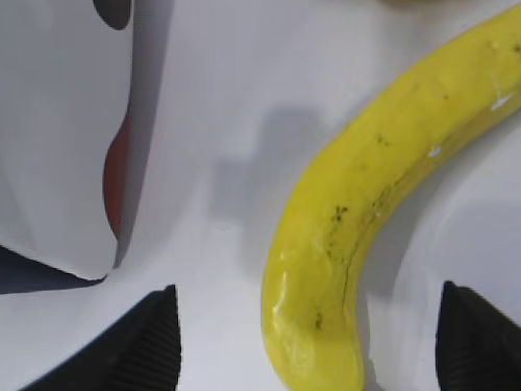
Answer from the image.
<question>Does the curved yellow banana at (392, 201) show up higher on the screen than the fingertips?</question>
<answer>Yes.</answer>
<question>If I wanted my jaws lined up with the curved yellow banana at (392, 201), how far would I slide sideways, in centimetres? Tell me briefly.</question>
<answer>Just about 3.1 cm to the right.</answer>
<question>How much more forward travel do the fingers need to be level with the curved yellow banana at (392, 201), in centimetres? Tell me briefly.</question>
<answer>Estimated 6.3 cm.</answer>
